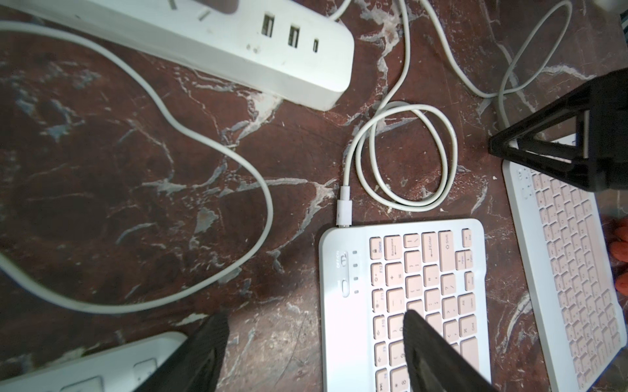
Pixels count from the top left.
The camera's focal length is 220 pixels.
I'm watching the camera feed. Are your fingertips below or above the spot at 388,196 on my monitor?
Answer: below
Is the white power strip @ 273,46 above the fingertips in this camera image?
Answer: yes
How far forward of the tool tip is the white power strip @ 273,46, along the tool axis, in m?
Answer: 0.073 m
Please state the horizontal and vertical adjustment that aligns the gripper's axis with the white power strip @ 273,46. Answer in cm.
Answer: 2.1 cm left and 10.1 cm up
